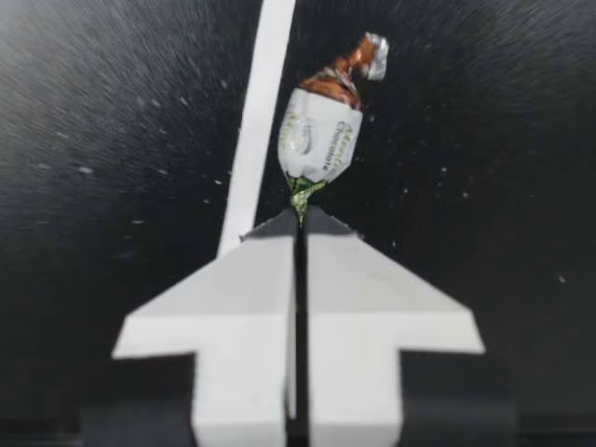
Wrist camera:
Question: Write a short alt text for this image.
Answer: Robot gripper at the twisted end of a wrapped sweet on a black surface.

Question: How far does the spot at pixel (13, 114) lie from the point of view of this shot? Answer in centimetres.
Answer: approx. 18.1cm

Question: Where along the depth axis is the spot at pixel (378, 204), counting from the camera? Answer in centimetres.
Answer: approx. 19.9cm

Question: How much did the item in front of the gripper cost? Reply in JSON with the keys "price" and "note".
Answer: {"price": null, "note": "The price can't be told from the photo."}

Question: Give me the range from the camera to the spot at pixel (567, 215). Answer in centimetres.
Answer: approx. 20.6cm

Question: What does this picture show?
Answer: A white two-fingered gripper reaches toward a small wrapped candy on a dark, shiny surface, next to a white strip.

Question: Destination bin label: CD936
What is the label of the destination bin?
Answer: CD936

Question: If you measured from the camera, would the white tape strip @ (266, 85) or the spot at pixel (485, 301) be closer?
Answer: the white tape strip @ (266, 85)

